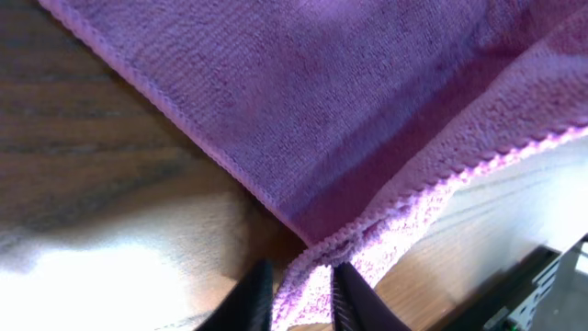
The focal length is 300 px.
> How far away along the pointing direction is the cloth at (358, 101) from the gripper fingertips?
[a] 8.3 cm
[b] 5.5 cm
[b] 5.5 cm
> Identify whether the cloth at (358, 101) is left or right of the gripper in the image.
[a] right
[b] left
[a] right
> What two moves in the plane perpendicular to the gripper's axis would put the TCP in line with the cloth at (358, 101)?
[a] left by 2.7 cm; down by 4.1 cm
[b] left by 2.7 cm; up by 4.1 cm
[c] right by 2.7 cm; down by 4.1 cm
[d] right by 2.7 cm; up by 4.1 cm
[d] right by 2.7 cm; up by 4.1 cm
